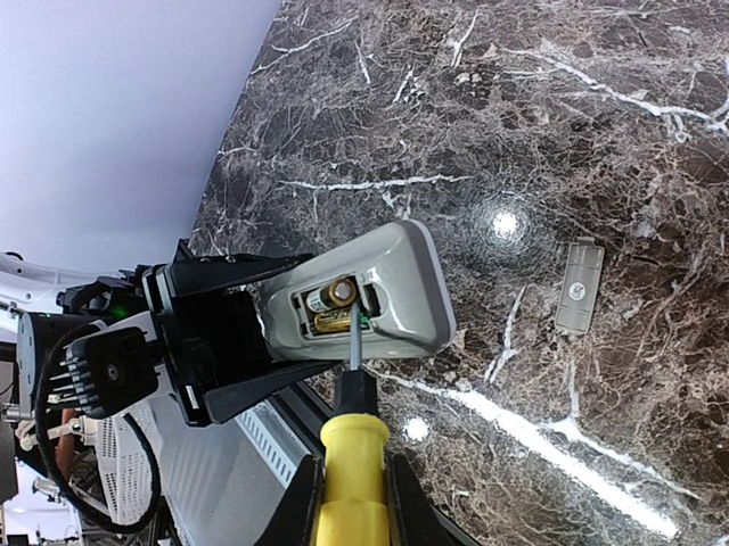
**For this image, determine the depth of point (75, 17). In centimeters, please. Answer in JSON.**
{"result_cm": 44.8}

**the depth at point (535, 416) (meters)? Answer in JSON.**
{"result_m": 0.226}

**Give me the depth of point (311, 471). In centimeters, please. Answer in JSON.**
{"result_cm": 8.1}

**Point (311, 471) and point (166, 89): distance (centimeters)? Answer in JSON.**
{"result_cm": 73.3}

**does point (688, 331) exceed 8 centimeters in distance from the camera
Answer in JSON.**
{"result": true}

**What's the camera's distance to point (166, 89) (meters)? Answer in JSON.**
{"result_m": 0.608}

